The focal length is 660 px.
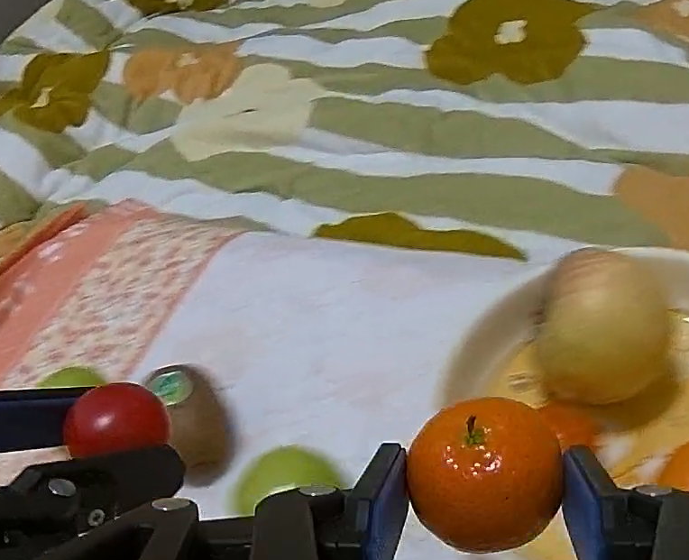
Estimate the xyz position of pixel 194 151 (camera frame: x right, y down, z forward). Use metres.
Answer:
(-0.229, -0.191, 0.985)

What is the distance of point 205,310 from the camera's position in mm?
440

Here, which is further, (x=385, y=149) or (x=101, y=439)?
(x=385, y=149)

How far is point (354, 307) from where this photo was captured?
1.331ft

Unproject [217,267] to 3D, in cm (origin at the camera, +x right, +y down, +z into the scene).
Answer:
(-9.0, -0.9, 47.0)

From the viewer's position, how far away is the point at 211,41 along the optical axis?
4.023 ft

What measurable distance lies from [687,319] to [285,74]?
858mm

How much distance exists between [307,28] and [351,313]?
95.5 cm

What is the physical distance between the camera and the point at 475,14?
100.5cm

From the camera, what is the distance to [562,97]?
0.81 metres

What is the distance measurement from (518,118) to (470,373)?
0.58m

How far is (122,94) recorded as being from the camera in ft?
3.68

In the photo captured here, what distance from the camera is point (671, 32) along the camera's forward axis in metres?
0.90

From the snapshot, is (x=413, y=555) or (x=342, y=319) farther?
(x=342, y=319)

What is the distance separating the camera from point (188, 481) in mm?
343

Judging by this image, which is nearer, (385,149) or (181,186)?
(385,149)

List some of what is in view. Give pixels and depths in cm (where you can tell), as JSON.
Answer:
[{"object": "bowl", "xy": [682, 355]}, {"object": "green apple", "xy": [281, 475]}, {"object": "striped flowered blanket", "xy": [560, 106], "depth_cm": 80.8}, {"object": "orange mandarin", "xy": [484, 472], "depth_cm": 12.8}, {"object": "kiwi", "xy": [191, 409], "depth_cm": 33.6}, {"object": "yellowish apple", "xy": [601, 324], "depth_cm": 26.8}]

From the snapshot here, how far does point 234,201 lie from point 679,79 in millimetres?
597
